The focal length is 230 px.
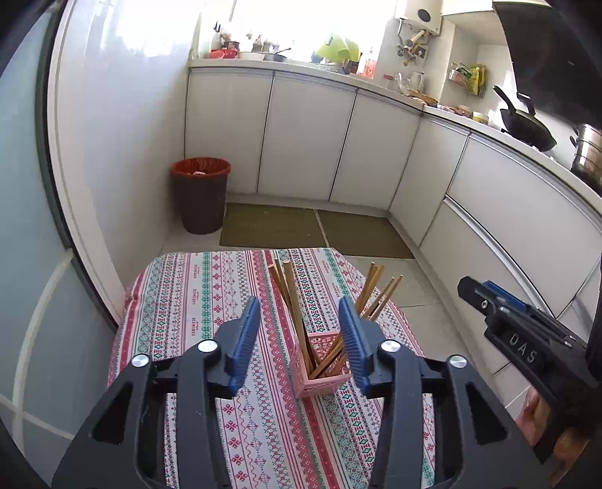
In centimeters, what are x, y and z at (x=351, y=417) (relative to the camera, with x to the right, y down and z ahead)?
(8.1, 27.9, 29.4)

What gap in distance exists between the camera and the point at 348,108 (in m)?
0.964

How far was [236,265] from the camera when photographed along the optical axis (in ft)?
1.697

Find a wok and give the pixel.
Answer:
[527, 128]

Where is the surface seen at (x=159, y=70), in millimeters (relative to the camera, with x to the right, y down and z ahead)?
(-470, -581, 493)

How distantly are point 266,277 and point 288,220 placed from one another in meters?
0.737

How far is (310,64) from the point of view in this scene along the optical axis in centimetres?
120.5

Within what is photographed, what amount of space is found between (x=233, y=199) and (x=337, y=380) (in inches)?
44.35

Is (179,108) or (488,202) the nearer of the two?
(488,202)

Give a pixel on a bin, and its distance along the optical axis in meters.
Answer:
(202, 196), 0.878 meters

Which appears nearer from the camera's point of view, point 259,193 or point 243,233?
point 243,233

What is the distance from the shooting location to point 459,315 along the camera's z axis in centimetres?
79.2

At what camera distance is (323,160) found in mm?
1131

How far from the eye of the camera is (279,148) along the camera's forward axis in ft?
3.487

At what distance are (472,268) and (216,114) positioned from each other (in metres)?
1.286

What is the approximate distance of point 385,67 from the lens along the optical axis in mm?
1226

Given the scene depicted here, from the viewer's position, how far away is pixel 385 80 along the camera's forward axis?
128.3 centimetres

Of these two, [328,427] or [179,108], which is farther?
[179,108]

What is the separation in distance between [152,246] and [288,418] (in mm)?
772
